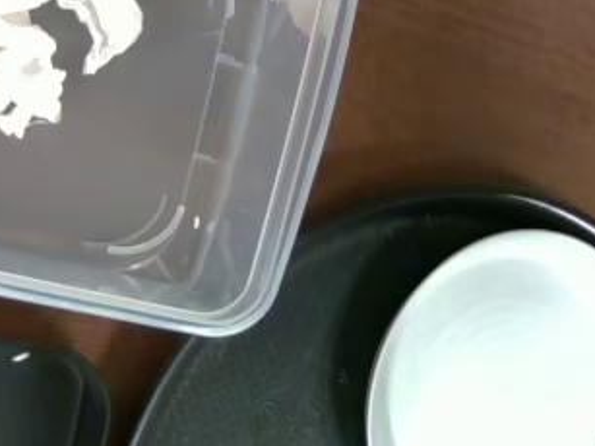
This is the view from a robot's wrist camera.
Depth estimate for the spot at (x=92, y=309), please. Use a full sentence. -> The spot at (x=92, y=309) has a depth from the camera of 18.3cm.
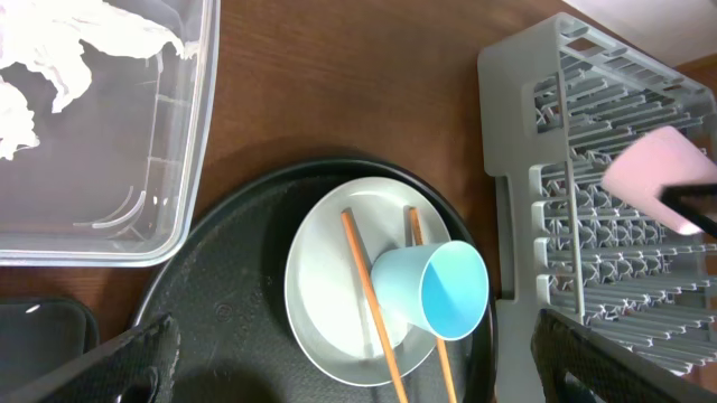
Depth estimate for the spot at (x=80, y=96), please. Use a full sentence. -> The spot at (x=80, y=96) has a depth from the camera of 24.5cm.
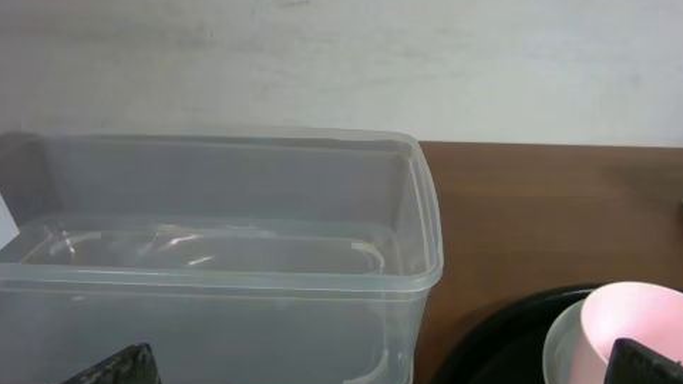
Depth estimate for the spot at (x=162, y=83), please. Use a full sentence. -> The spot at (x=162, y=83) has a depth from the camera of 59.2cm.
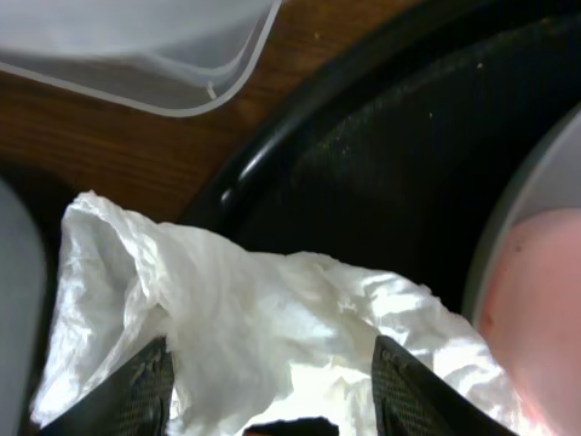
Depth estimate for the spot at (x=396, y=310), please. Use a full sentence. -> The spot at (x=396, y=310) has a depth from the camera of 10.1cm.
